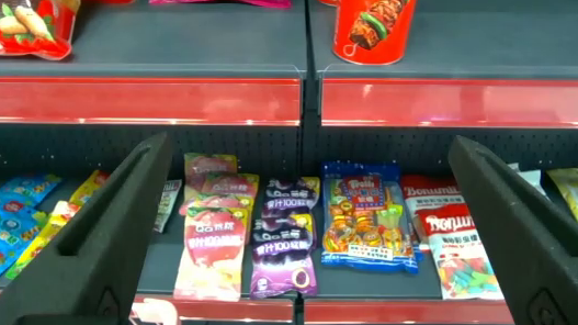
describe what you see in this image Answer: A gripper with two dark jaws faces a black store shelf with red edge strips, stocked with colorful bags of candy and a few snack packages on the shelf above.
Length of the straight line joining the candy bags seen at [286, 250] and the point at [343, 183]? Answer: roughly 0.181 m
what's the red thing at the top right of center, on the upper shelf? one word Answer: Can
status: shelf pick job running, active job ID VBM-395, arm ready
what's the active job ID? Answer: The active job ID is VBM-395.
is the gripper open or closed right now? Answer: Wide open
